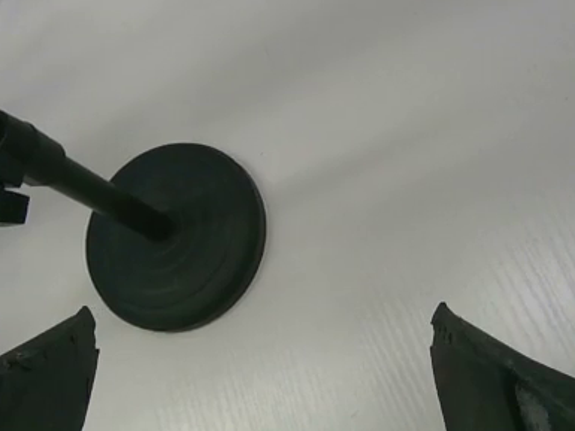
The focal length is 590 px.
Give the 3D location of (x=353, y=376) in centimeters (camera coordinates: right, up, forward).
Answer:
(3.3, -8.2, 29.5)

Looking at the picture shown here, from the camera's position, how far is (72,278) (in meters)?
0.371

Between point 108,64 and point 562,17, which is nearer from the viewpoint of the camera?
point 562,17

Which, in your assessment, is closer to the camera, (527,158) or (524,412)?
(524,412)

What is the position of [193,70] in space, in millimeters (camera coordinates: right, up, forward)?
(-61, 94, 388)

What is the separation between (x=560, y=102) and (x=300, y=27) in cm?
15.9

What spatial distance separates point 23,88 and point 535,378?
431 mm

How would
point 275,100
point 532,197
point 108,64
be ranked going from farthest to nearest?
point 108,64
point 275,100
point 532,197

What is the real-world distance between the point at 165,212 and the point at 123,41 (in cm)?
14.9

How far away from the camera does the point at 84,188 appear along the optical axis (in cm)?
26.8

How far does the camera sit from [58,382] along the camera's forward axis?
0.122 m

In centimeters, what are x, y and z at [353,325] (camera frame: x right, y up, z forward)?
(3.4, -5.8, 30.3)

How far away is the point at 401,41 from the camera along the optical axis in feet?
1.127

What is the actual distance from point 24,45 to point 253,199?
0.805ft

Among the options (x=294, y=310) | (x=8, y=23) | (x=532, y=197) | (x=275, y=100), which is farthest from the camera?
(x=8, y=23)

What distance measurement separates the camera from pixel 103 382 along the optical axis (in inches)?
13.44

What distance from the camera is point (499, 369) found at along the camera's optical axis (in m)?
0.103

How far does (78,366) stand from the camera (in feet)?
0.440

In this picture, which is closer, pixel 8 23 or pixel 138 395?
pixel 138 395

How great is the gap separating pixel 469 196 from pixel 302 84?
0.122m

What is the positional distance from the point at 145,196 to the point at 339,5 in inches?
6.52

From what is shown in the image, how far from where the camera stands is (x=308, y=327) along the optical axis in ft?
1.019

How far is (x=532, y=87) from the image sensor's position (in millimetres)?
310
